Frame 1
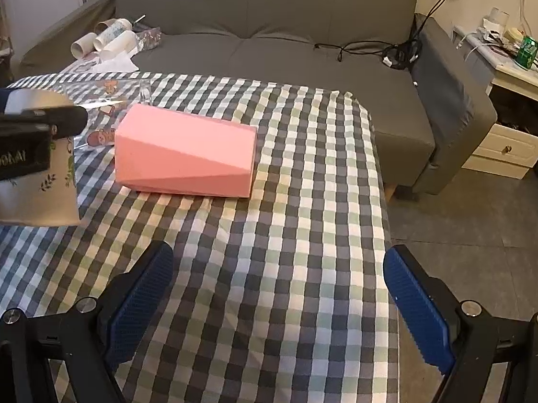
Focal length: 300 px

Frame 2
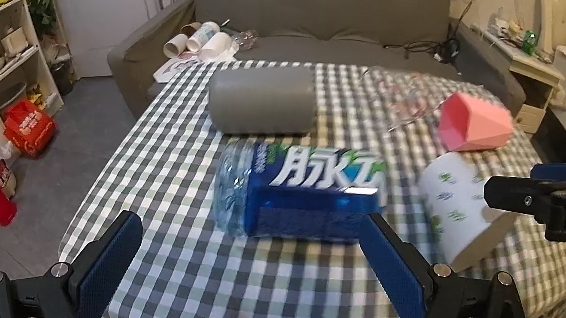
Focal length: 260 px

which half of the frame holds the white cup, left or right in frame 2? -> Right
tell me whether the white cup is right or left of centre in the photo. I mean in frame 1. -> Left
